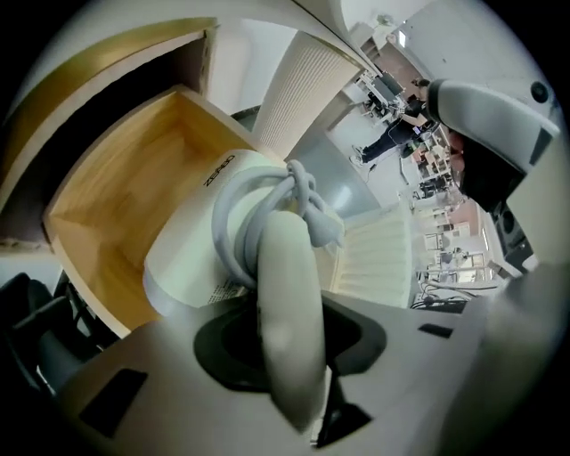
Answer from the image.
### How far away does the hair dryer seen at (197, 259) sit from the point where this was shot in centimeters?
About 7.9 centimeters

